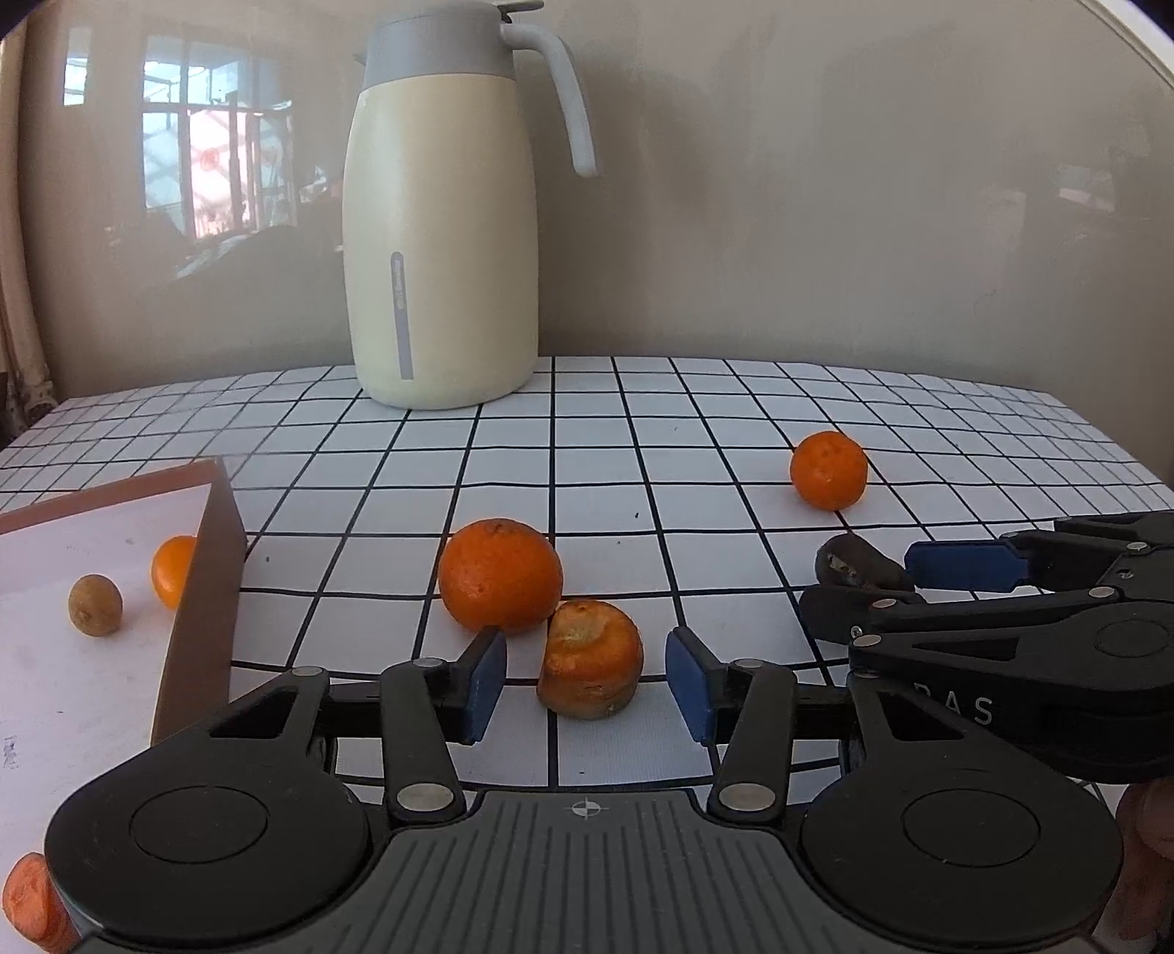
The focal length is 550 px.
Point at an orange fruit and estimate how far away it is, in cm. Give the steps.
Position in the image: (499, 568)
Endpoints: (438, 573), (562, 576)
Apparent span = sqrt((562 - 438)^2 + (576 - 573)^2) = 124 px
Physical span: about 4.2 cm
Depth = focal length * physical span / apparent span = 550 * 4.2 / 124 = 18.6 cm
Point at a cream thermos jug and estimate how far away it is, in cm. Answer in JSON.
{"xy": [438, 183], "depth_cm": 26.9}
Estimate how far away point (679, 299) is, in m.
0.445
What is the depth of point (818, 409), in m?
0.362
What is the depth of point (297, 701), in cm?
7.9
